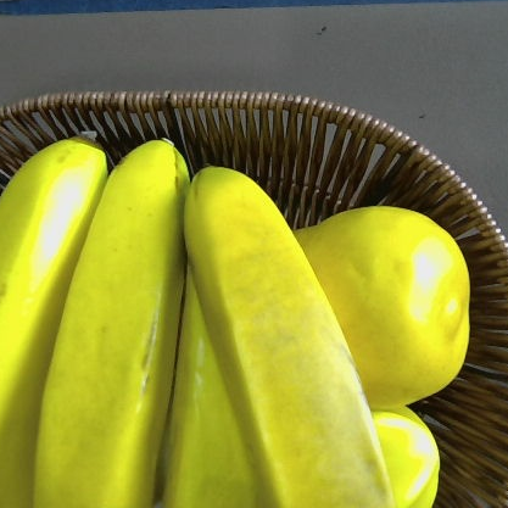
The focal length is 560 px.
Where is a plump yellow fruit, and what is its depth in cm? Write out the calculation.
Location: (390, 269)
Endpoints: (363, 208), (441, 388)
Size in pixels = sqrt((441 - 363)^2 + (388 - 208)^2) = 196 px
Actual size ≈ 7.2 cm
Distance from the camera = focal length * actual size / size in pixels = 560 * 7.2 / 196 = 20.6 cm
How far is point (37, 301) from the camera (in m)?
0.198
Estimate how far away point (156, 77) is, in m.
0.296
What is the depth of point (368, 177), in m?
0.248
